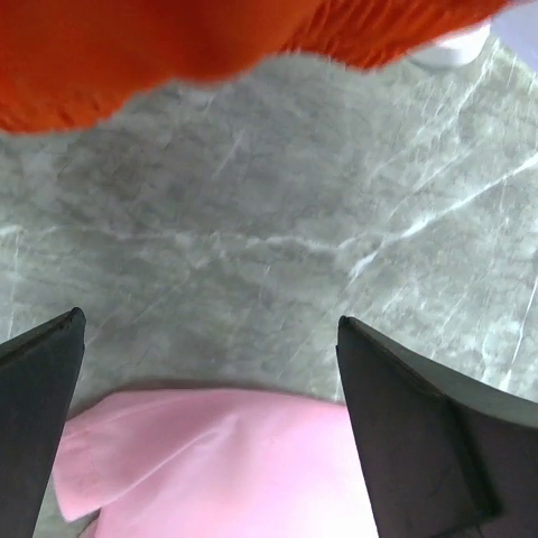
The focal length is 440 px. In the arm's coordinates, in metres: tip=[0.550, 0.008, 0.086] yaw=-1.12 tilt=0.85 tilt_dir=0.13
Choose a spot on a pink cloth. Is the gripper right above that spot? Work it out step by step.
Pink cloth: at (173, 464)
Spot straight below the gripper: (169, 296)
Error right in the picture ≈ 0.001 m
Error up in the picture ≈ -0.087 m
Picture right, in the arm's axes = (cos(yaw), sin(yaw)) = (cos(-1.12), sin(-1.12)) = (0.436, -0.900)
Picture up, in the arm's axes = (-sin(yaw), cos(yaw)) = (0.900, 0.436)
Move = error right × picture right + error up × picture up = 0.001 × (0.436, -0.900) + (-0.087) × (0.900, 0.436) = (-0.078, -0.039) m
New position = tip + move = (0.550, 0.008) + (-0.078, -0.039) = (0.472, -0.031) m
Distance to move = √((-0.078)² + (-0.039)²) = 0.087 m
Lined up (within 0.02 m)? 0.087 ≥ 0.02, so no
